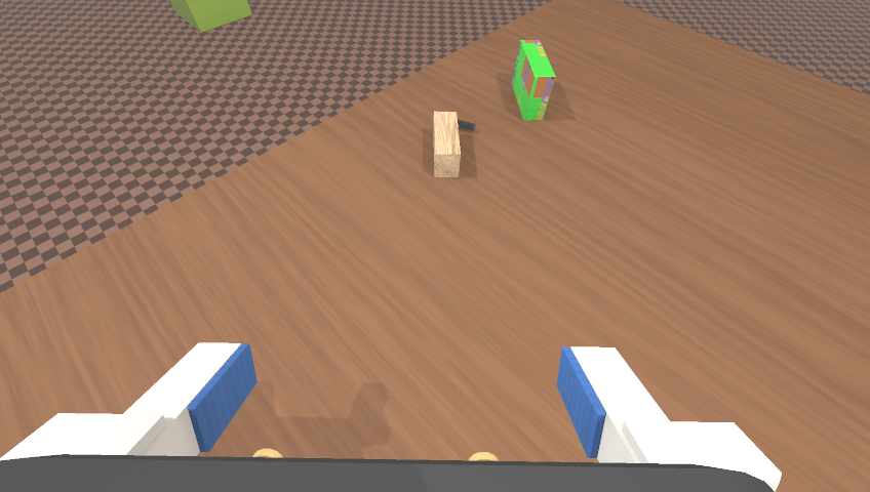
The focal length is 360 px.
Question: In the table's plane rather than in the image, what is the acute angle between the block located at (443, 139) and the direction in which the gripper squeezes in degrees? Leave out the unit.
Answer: 88

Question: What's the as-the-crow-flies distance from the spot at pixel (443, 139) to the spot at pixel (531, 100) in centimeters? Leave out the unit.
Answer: 15

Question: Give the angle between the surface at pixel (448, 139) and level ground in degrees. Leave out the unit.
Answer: 0

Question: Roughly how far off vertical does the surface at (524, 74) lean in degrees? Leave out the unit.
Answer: 0

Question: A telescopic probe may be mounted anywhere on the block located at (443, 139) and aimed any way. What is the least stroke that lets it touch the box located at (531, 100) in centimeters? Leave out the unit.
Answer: 10

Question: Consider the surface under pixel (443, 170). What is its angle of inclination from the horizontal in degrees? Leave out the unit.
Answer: 90

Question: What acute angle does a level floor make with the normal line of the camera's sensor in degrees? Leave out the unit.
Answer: 56

